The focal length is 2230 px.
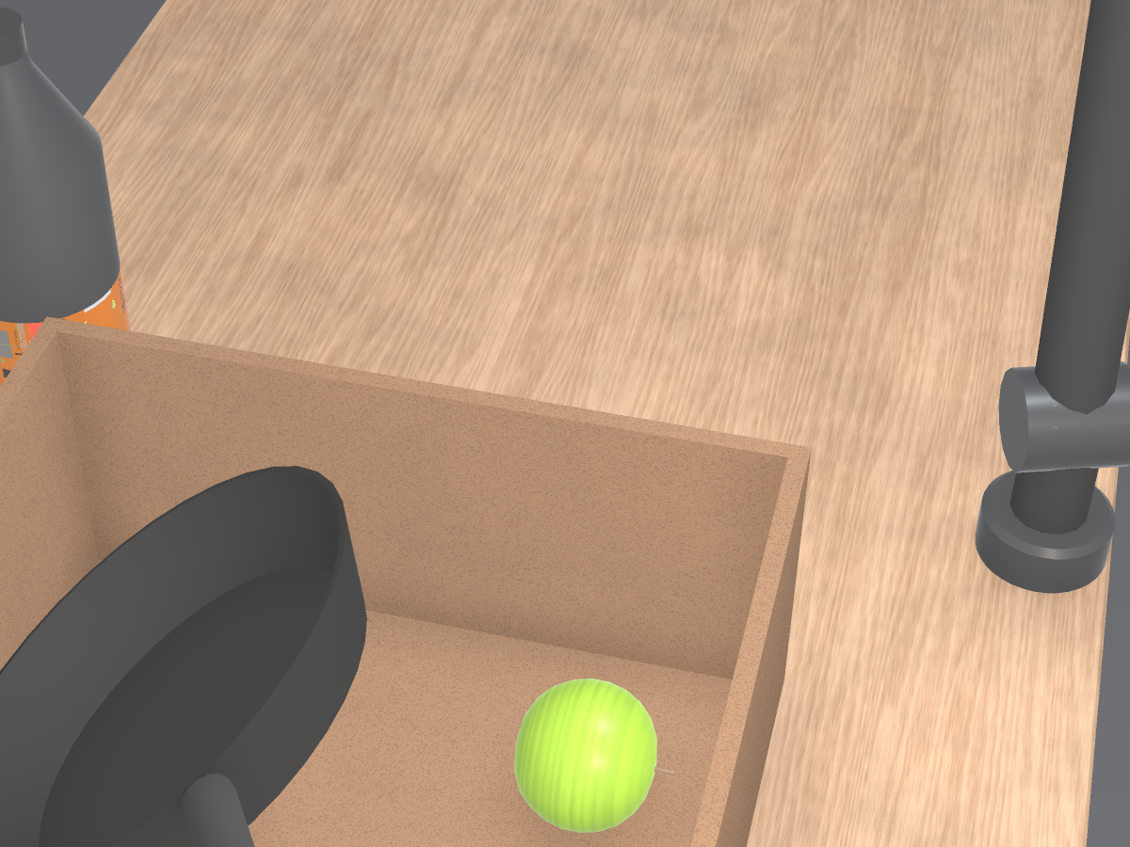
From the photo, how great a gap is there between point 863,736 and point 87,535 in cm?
43.8

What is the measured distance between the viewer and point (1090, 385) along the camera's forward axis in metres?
1.168

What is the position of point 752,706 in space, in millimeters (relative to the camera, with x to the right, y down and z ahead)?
(83, 125, 986)

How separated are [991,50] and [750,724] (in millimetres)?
823

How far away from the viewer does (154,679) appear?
1.065 meters

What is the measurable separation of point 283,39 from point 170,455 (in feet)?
1.858

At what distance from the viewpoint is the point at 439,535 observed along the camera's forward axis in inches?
46.36

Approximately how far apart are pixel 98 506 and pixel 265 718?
0.364 meters

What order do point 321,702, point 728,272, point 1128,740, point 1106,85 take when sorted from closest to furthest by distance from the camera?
point 321,702
point 1106,85
point 728,272
point 1128,740

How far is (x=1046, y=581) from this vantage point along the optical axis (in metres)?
1.239

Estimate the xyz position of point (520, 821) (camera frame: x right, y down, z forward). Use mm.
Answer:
(-23, 201, 1125)

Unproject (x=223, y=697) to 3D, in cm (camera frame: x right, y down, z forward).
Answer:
(-15.5, 12.4, 101.0)

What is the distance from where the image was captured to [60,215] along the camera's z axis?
1.138m

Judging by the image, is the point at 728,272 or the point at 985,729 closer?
the point at 985,729

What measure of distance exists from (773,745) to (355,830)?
22.2 centimetres

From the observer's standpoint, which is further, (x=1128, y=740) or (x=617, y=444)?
(x=1128, y=740)

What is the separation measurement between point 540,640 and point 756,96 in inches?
21.99

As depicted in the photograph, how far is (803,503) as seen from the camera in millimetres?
1103

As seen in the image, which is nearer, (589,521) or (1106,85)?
(1106,85)

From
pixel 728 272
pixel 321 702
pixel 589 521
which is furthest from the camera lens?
pixel 728 272

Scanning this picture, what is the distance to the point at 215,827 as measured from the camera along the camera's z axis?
32.67 inches

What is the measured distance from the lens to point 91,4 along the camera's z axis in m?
3.063

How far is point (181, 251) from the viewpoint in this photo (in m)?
1.472
